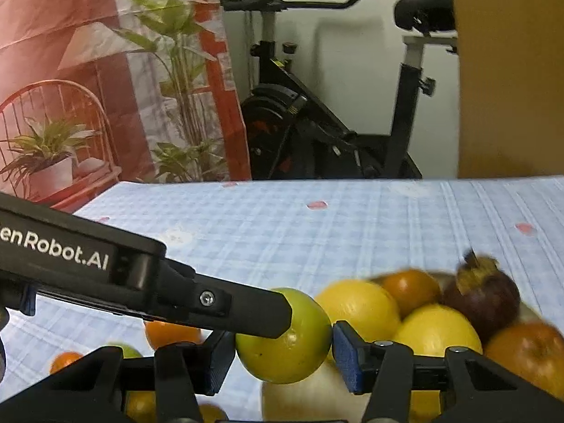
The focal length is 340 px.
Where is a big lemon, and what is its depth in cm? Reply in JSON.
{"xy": [283, 360], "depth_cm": 12.3}
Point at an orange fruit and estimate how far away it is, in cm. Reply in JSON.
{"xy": [413, 288], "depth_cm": 22.0}
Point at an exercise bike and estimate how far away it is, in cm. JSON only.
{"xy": [298, 138], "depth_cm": 122.6}
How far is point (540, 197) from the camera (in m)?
0.38
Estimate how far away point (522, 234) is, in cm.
31.7
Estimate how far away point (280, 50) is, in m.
1.13
